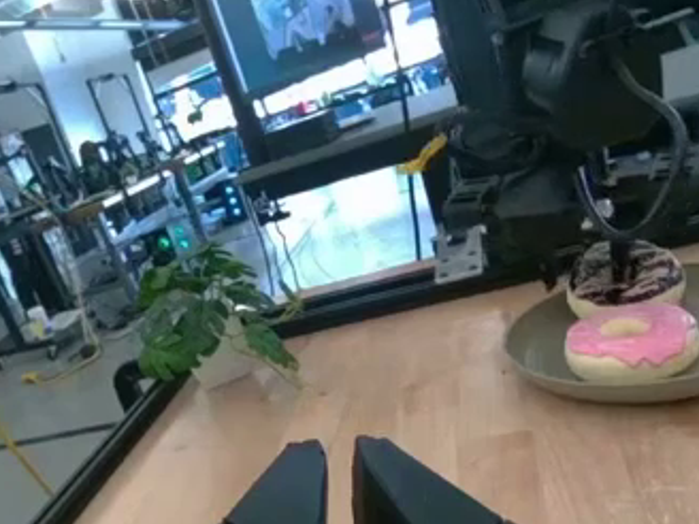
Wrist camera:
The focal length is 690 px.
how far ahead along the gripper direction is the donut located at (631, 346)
Still 30.6 centimeters.
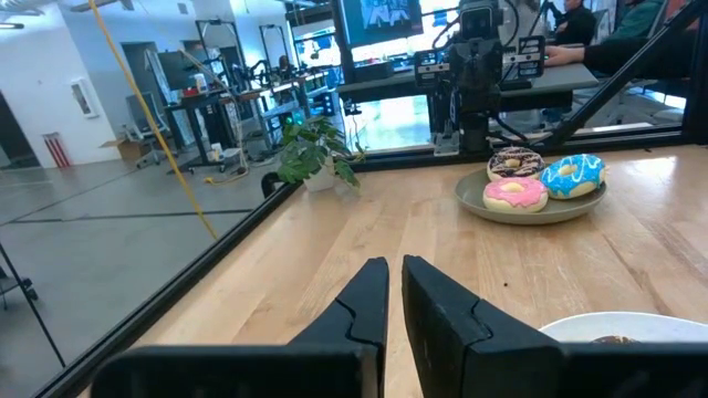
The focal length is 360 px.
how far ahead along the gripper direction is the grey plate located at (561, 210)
Still 30.0 centimeters.
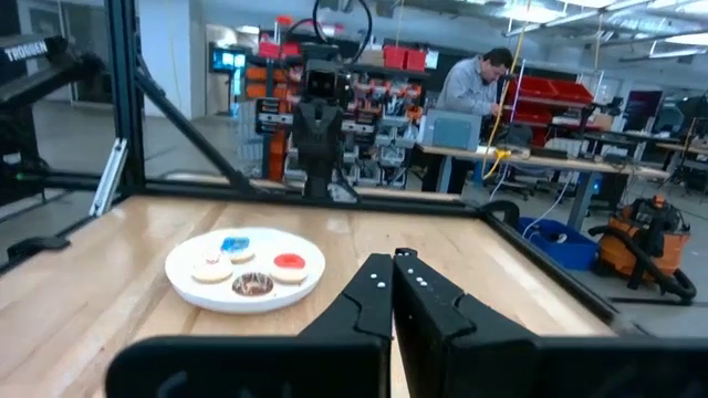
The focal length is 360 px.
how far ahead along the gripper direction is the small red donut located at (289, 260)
Still 30.9 centimeters.
